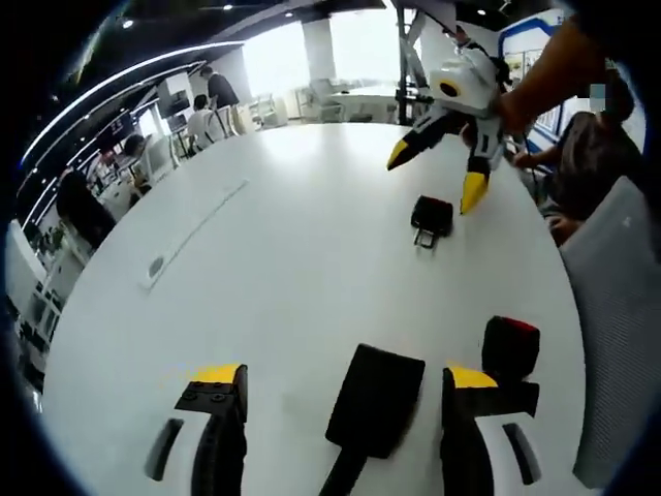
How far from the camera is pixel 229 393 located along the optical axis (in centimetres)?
7.1

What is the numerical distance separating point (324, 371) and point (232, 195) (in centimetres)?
36.0

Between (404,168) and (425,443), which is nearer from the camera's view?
(425,443)

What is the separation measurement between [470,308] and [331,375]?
141mm

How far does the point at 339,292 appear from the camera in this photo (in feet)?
0.687

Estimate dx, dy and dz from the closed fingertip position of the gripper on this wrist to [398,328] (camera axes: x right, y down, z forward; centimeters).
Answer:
(4.6, -0.3, 6.3)

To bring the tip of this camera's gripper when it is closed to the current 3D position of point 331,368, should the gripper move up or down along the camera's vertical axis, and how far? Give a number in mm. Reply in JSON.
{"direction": "down", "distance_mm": 26}

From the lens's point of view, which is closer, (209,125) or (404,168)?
(404,168)

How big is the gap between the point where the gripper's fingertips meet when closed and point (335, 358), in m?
0.056

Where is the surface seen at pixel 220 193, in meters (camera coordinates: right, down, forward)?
(-0.249, -0.145, 0.390)

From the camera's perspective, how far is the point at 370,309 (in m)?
0.194

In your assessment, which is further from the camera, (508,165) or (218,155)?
(218,155)

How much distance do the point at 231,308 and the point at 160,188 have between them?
0.681 metres

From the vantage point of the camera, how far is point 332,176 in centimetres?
37.0

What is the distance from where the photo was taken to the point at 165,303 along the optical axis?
0.218 metres

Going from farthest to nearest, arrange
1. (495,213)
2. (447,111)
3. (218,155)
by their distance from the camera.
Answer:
1. (218,155)
2. (495,213)
3. (447,111)

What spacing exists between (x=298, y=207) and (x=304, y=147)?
0.290 metres

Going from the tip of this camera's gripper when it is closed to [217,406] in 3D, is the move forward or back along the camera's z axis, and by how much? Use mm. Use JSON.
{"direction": "back", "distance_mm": 55}

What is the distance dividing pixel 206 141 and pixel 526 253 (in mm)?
3225

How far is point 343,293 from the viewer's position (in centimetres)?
20.8

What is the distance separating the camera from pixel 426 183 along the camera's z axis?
1.082 feet

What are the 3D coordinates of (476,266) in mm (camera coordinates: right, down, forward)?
(152, 3, 211)

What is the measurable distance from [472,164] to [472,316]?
161mm

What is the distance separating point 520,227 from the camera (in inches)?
9.63

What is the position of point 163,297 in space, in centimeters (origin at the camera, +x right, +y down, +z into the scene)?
(-24.2, 4.6, 22.6)

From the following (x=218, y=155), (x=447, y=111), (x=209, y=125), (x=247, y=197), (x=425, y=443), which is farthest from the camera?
(x=209, y=125)

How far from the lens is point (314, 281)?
22.1 cm
